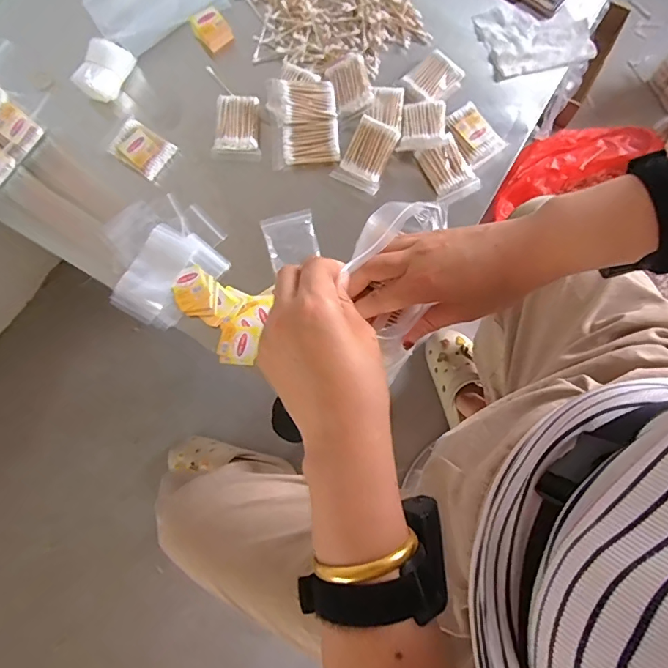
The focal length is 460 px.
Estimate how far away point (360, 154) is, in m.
0.602
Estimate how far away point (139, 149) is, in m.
0.609
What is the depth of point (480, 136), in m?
0.612
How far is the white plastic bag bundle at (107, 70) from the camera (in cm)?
62.8
